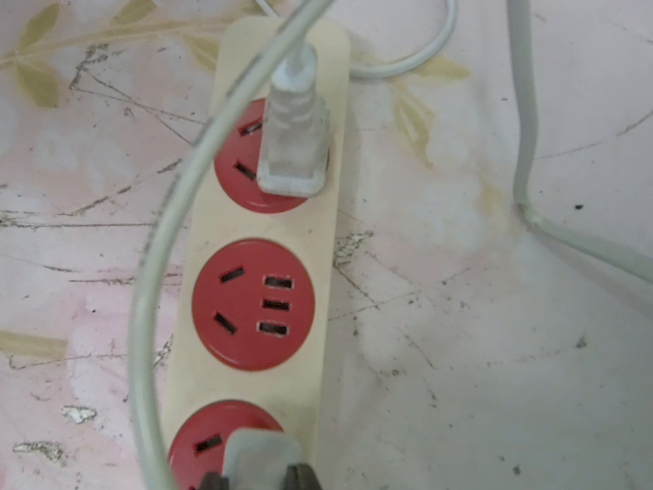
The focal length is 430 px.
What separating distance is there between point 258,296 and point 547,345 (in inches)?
3.98

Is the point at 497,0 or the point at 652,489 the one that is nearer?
the point at 652,489

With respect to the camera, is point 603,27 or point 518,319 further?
point 603,27

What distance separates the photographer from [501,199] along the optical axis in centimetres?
17.0

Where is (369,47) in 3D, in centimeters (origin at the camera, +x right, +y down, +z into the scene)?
(1.6, -7.5, 18.1)

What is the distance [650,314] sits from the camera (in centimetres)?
16.5

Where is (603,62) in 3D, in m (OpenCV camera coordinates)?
(0.103, -0.065, 0.185)

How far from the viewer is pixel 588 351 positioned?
0.161m

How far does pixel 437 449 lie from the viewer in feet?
0.493

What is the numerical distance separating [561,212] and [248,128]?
0.380 ft

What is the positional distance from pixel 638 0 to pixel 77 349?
0.824 ft

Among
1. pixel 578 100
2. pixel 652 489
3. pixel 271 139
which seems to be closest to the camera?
pixel 271 139

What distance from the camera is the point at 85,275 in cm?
15.4

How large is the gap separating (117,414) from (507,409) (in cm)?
13.5

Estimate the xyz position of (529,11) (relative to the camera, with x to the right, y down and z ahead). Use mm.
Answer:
(78, -87, 188)

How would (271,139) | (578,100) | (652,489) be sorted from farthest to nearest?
(578,100) → (652,489) → (271,139)

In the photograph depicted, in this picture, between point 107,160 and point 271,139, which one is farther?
point 107,160

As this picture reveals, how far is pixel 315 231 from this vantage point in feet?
0.439

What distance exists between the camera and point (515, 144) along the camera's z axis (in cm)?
17.6

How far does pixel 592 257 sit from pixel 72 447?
195 millimetres

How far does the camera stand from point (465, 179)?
171mm

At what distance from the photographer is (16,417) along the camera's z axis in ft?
0.462

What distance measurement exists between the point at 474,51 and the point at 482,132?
0.032m
